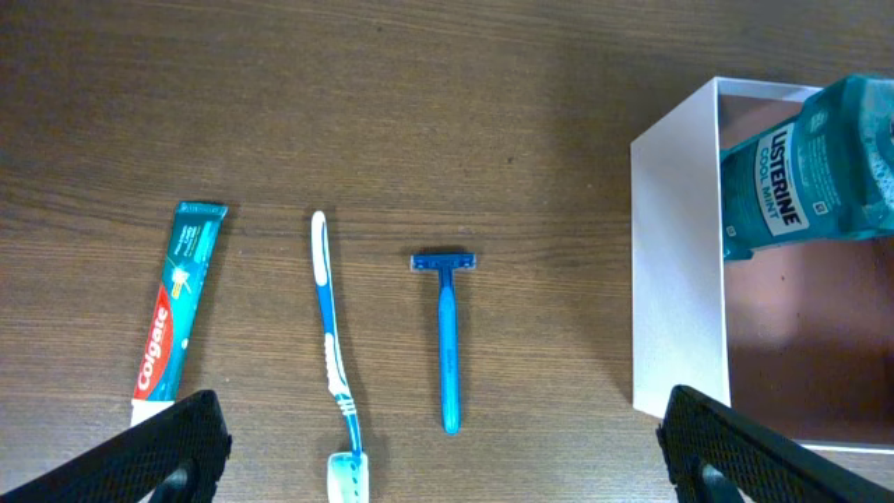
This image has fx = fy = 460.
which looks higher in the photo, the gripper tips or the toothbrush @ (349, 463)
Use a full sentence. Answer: In the photo, the gripper tips appear higher than the toothbrush @ (349, 463).
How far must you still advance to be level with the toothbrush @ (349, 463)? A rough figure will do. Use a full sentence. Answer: Looking down the gripper's axis, the fingertips are behind the toothbrush @ (349, 463) by 0.12 metres.
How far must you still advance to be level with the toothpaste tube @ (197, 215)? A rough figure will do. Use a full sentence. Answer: Looking down the gripper's axis, the fingertips are behind the toothpaste tube @ (197, 215) by 0.20 metres.
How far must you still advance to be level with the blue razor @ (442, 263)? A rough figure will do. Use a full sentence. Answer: Looking down the gripper's axis, the fingertips are behind the blue razor @ (442, 263) by 0.19 metres.
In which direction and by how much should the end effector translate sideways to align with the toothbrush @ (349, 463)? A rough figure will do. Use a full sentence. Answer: Lining my fingers up with the toothbrush @ (349, 463) takes a sideways move of 0.06 metres left.
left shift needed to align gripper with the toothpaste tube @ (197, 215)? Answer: Yes
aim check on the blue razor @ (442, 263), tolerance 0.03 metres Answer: No
